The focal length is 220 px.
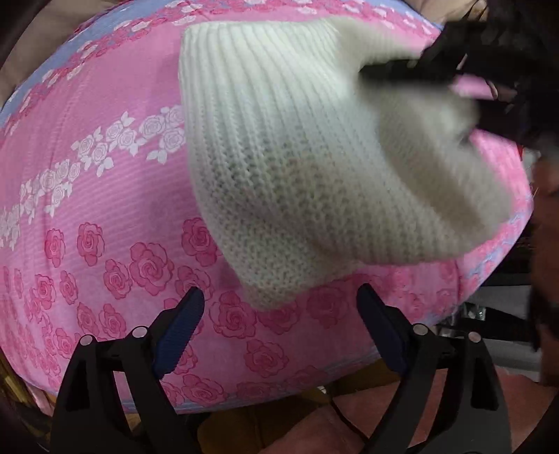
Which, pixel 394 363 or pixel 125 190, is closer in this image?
pixel 394 363

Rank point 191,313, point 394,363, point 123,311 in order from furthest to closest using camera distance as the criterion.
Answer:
point 123,311 → point 191,313 → point 394,363

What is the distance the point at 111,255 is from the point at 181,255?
2.64 inches

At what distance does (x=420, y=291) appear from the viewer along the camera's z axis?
0.171 m

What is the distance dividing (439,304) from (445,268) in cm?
3.9

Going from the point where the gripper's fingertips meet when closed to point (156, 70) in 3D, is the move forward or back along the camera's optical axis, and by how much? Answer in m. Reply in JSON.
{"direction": "forward", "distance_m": 0.031}

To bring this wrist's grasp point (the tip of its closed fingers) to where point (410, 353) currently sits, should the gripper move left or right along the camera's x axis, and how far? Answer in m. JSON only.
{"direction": "right", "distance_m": 0.050}

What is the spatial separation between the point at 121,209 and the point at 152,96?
0.385 ft

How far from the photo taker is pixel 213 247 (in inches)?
5.92

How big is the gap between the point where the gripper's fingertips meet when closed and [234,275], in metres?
0.038

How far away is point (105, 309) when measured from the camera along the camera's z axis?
129 mm

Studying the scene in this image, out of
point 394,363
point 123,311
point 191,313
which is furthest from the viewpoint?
point 123,311

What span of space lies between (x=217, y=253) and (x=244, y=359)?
0.085 meters

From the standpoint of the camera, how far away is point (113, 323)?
129mm

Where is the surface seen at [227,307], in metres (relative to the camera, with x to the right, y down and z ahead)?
(-0.038, 0.057, 0.147)

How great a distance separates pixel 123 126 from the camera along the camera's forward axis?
15.0 cm

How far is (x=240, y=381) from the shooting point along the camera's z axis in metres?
0.140

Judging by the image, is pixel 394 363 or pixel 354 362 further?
pixel 354 362

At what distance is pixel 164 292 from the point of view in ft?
0.462

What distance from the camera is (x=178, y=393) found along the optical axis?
129mm

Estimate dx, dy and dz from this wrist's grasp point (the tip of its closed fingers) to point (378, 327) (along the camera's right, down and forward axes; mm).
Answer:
(45, 10, -48)

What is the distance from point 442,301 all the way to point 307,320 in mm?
157

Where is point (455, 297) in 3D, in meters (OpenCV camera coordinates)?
(0.204, 0.079, 0.177)

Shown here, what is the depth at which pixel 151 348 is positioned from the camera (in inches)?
2.44

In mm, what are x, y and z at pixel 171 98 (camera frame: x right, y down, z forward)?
(-104, -126, 160)

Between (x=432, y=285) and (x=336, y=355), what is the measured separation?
121 mm
